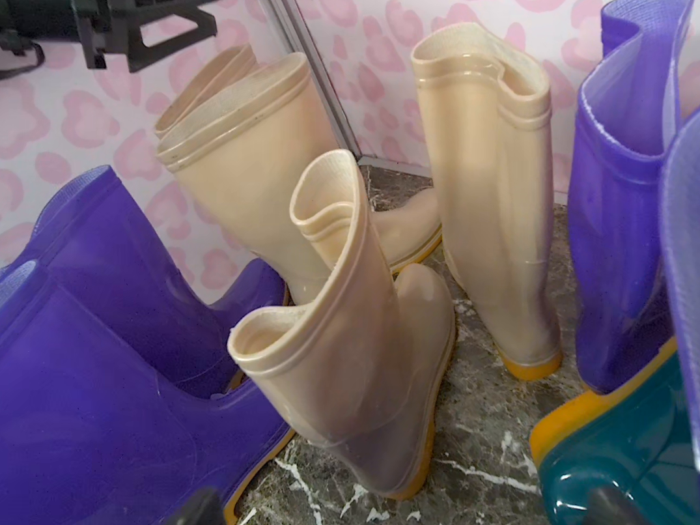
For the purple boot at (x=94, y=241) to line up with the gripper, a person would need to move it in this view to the right.
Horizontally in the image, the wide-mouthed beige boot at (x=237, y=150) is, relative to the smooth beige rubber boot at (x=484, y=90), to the left.
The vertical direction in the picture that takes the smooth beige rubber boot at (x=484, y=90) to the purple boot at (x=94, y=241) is down.
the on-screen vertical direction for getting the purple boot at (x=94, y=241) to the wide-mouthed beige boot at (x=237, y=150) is up
